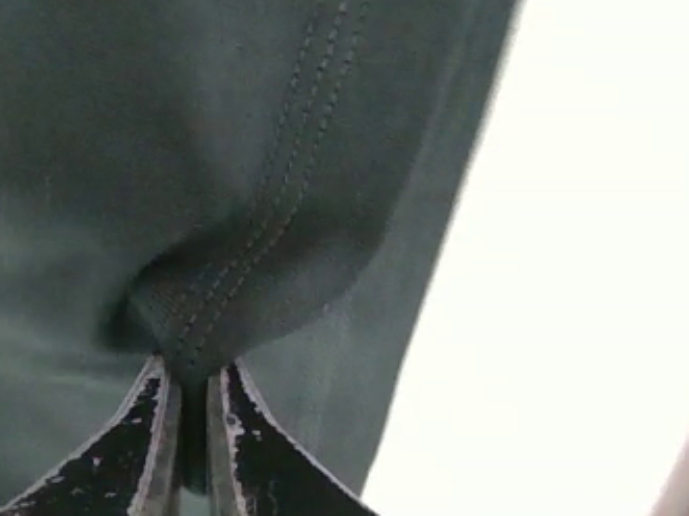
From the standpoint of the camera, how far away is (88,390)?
18.1cm

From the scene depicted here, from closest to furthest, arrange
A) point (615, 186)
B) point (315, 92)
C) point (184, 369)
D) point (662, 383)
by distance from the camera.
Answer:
1. point (184, 369)
2. point (315, 92)
3. point (615, 186)
4. point (662, 383)

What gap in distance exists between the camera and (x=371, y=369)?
203 millimetres

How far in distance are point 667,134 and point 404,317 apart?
6.7 centimetres

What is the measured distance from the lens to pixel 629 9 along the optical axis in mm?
160

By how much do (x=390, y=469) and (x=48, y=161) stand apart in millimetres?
130

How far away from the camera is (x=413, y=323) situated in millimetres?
197

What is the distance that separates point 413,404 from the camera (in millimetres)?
214

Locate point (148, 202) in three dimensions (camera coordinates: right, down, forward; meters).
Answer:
(-0.038, -0.011, 0.156)

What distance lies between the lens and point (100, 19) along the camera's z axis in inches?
5.34

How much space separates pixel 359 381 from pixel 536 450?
0.06m

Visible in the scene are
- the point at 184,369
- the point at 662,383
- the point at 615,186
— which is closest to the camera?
the point at 184,369

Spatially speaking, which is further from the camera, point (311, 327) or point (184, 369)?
point (311, 327)

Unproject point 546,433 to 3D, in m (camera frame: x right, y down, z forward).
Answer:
(0.054, 0.048, 0.231)

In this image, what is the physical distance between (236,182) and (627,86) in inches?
3.12

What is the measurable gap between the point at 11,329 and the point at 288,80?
78 millimetres

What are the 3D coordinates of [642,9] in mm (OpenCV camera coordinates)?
(55, -46, 161)

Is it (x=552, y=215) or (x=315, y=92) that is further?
(x=552, y=215)

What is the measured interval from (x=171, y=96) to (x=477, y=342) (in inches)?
3.91

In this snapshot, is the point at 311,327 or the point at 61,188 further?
the point at 311,327

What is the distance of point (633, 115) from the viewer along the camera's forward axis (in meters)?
0.17

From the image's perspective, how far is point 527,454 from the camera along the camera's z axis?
234 mm

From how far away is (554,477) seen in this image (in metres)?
0.24
